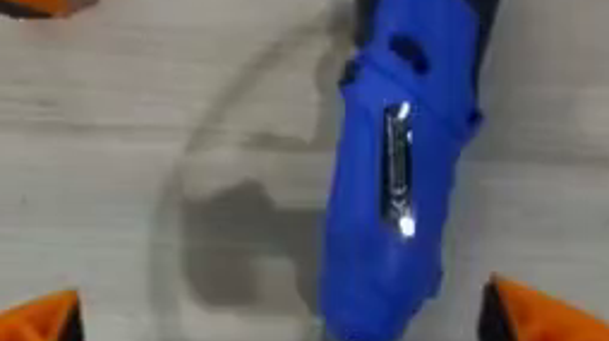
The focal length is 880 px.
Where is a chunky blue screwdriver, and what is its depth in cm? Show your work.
Pixel: (404, 78)
Edge pixels: (340, 111), (476, 128)
Apparent span = sqrt((476 - 340)**2 + (128 - 111)**2) = 137 px
Physical span ~ 5.1 cm
Distance = focal length * physical span / apparent span = 880 * 5.1 / 137 = 32.8 cm
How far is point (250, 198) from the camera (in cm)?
37.1
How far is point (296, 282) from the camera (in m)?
0.377
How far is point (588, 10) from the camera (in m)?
0.348
